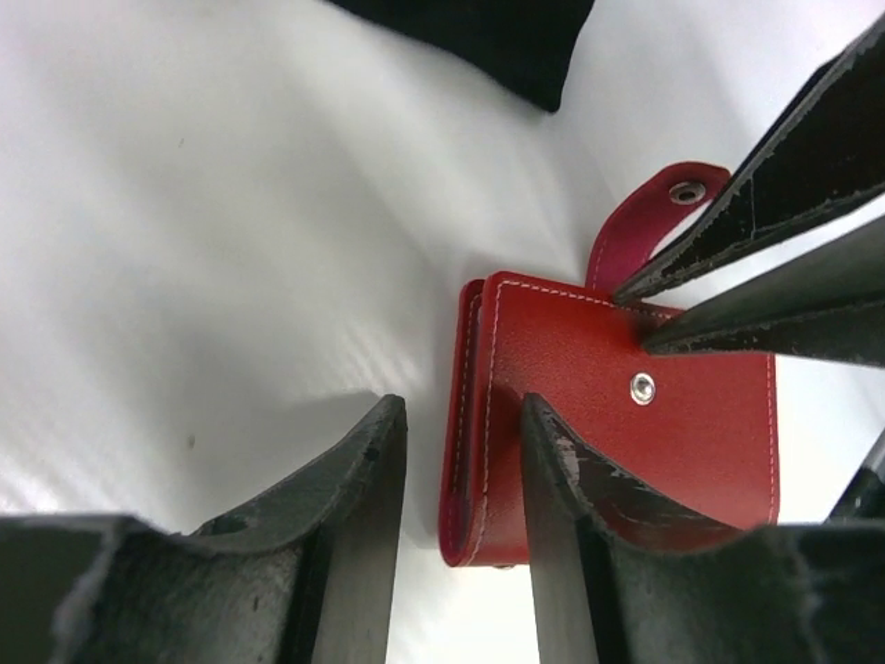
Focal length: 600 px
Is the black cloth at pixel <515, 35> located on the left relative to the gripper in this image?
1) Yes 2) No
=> 2) No
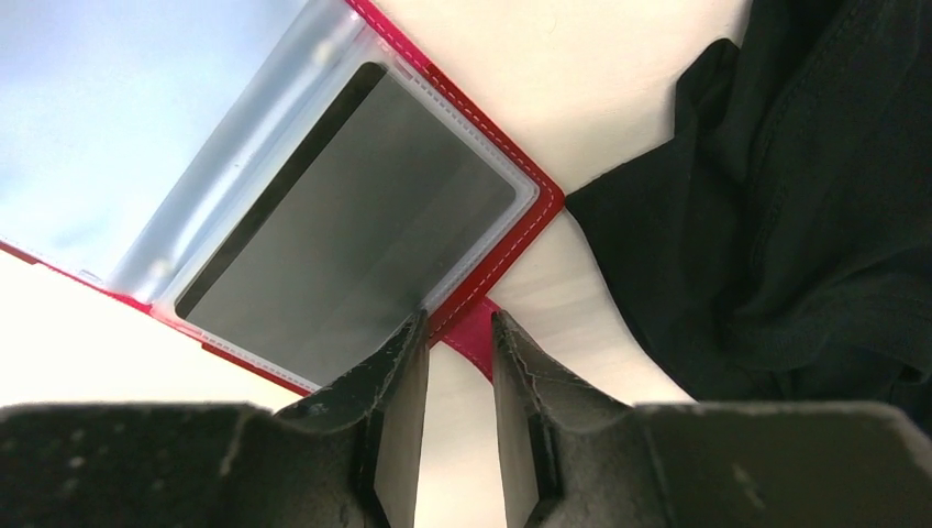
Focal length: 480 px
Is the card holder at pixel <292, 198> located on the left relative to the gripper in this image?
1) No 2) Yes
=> 2) Yes
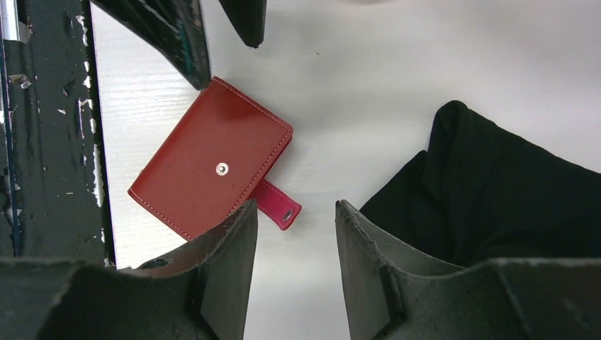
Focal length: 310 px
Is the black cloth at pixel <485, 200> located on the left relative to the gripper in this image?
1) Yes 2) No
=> 2) No
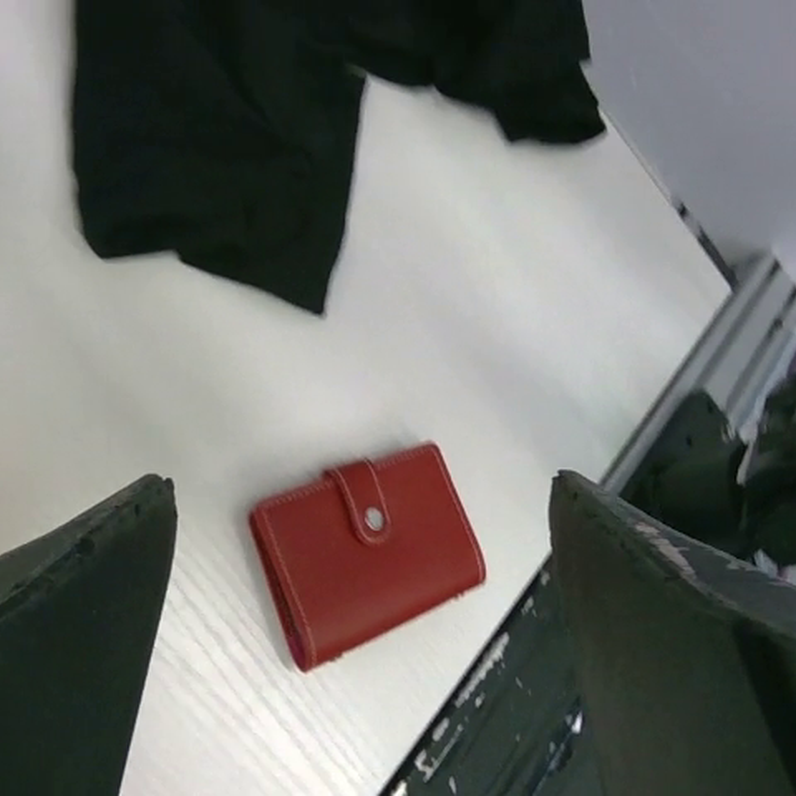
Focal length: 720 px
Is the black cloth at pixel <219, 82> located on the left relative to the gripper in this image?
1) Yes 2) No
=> 1) Yes
